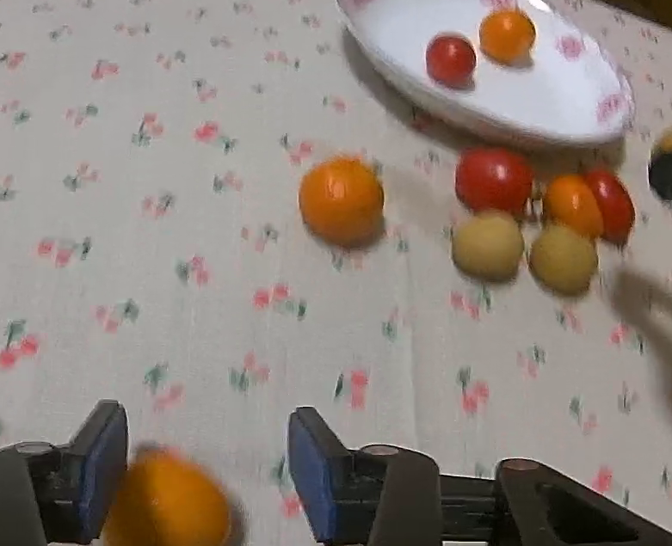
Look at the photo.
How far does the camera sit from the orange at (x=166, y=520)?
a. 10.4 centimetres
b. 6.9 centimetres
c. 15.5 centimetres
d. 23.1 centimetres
c.
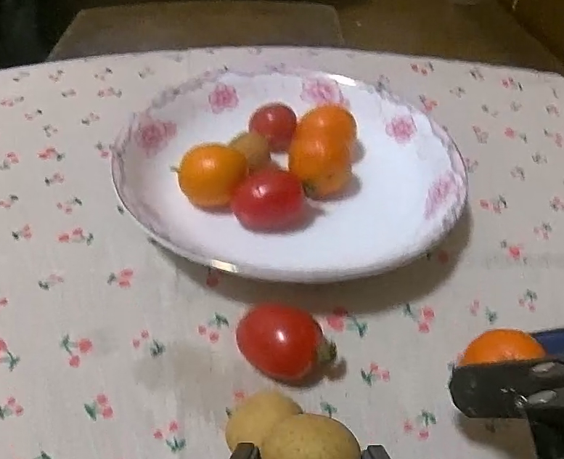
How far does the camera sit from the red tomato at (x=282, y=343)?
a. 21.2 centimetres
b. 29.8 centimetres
a.
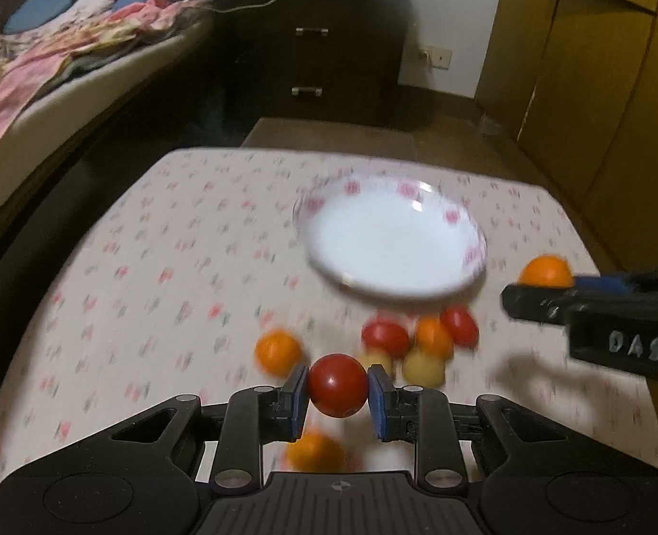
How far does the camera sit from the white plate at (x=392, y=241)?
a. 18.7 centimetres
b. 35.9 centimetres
b.
